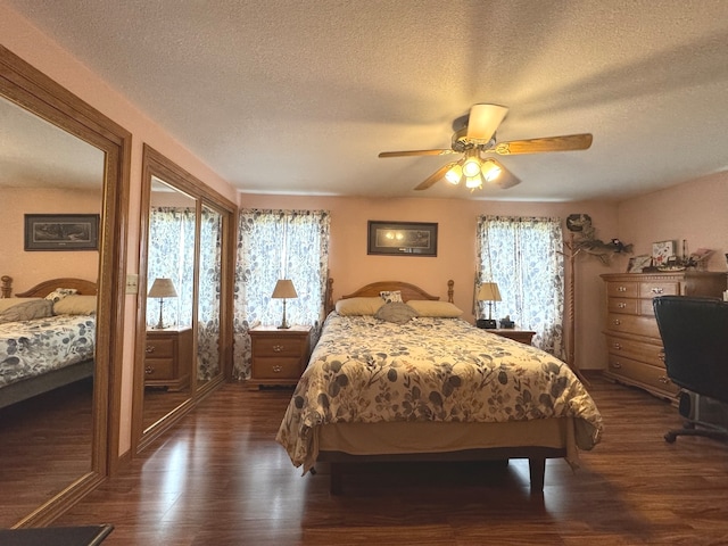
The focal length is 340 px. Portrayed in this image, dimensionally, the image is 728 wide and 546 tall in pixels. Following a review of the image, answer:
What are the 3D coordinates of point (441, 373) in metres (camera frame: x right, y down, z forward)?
(0.44, 0.57, 1.95)

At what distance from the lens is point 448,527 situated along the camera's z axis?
173cm

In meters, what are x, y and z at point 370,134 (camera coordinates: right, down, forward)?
(0.05, -1.05, 2.61)

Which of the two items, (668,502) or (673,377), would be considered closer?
(668,502)

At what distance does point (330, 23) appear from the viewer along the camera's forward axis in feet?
4.95

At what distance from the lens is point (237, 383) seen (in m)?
4.07

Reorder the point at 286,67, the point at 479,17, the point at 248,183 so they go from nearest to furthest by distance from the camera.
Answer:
the point at 479,17, the point at 286,67, the point at 248,183

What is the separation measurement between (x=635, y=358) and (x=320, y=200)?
13.5 ft

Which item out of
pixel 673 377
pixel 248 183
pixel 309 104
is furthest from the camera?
pixel 248 183

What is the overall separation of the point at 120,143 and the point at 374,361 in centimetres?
206

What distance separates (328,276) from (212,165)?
5.98 feet

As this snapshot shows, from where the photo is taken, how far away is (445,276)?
4512 mm

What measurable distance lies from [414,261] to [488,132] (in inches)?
99.0

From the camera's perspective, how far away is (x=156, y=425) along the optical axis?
2639 millimetres

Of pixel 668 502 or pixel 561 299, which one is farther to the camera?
pixel 561 299

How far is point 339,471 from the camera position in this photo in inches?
77.9

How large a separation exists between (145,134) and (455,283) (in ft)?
11.9

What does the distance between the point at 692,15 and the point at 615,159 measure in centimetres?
188

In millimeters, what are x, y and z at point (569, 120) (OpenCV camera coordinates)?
(1396, -1040, 2338)

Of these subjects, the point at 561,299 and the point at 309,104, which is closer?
the point at 309,104

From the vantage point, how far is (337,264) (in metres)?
4.46

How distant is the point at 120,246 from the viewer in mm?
2113

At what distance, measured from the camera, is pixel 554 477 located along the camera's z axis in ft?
7.17
